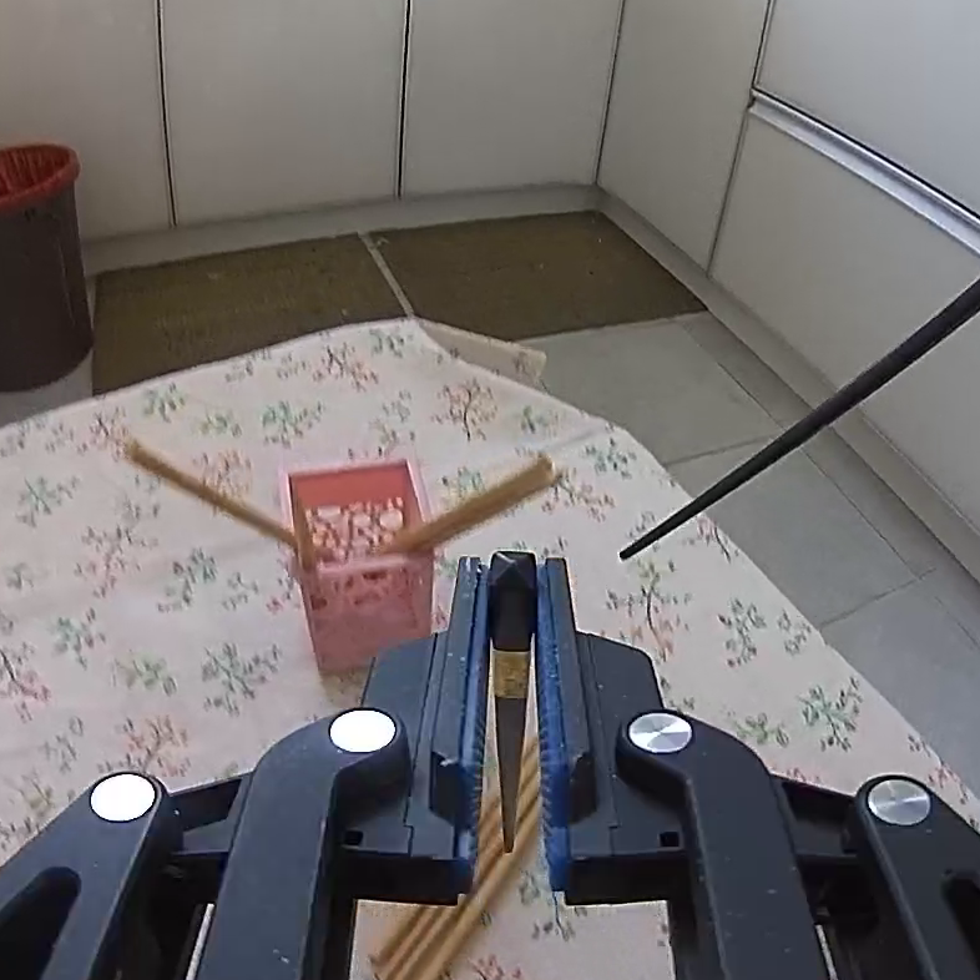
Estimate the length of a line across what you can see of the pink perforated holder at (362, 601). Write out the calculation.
True span ≈ 6.6 cm
Edges: (298, 573), (433, 555)
Span in pixels = √((433 - 298)² + (573 - 555)²) = 136 px
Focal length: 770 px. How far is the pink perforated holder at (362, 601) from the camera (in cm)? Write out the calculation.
Distance from the camera = focal length · true span / span in pixels = 770 · 6.6 / 136 = 37.4 cm
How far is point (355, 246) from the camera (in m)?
1.340
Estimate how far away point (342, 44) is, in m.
1.115
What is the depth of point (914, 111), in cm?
77.2
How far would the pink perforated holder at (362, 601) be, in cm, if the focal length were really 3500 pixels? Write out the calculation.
Distance from the camera = focal length · true span / span in pixels = 3500 · 6.6 / 136 = 169.9 cm
